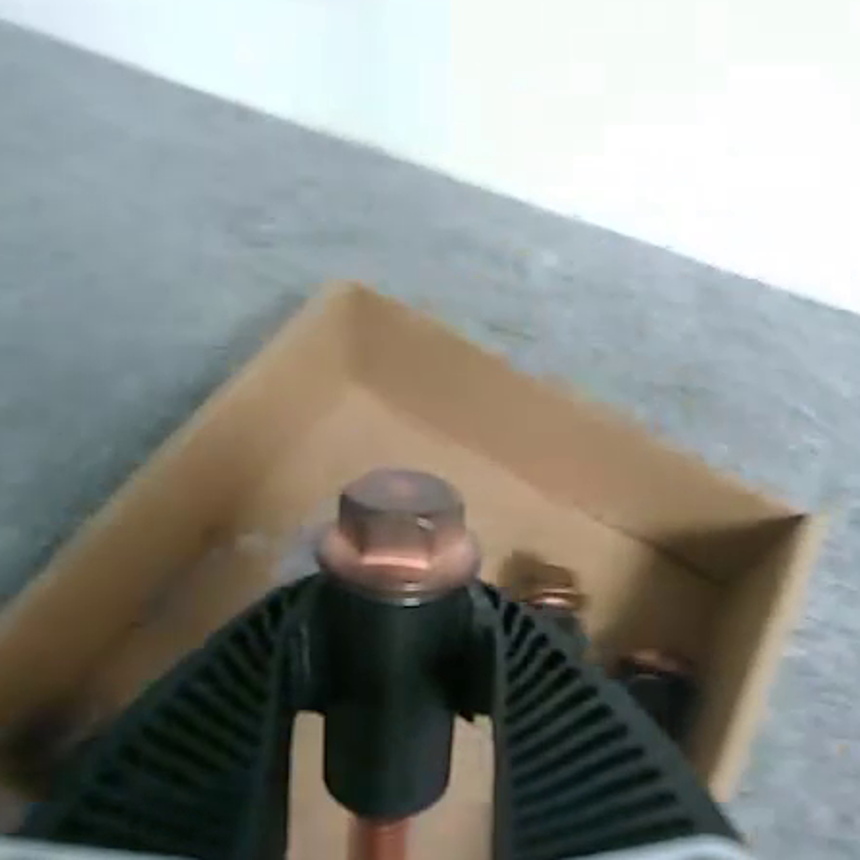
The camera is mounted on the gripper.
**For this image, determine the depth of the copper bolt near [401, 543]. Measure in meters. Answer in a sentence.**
The camera is separated from the copper bolt near [401, 543] by 0.110 meters.

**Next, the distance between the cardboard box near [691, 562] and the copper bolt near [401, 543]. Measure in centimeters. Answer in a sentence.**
The distance of the cardboard box near [691, 562] from the copper bolt near [401, 543] is about 17.8 centimeters.

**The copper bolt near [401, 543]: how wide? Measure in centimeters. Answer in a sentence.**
Side to side, the width of the copper bolt near [401, 543] is about 2.0 centimeters.

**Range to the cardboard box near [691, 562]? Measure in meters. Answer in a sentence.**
The cardboard box near [691, 562] sits 0.267 meters from the camera.

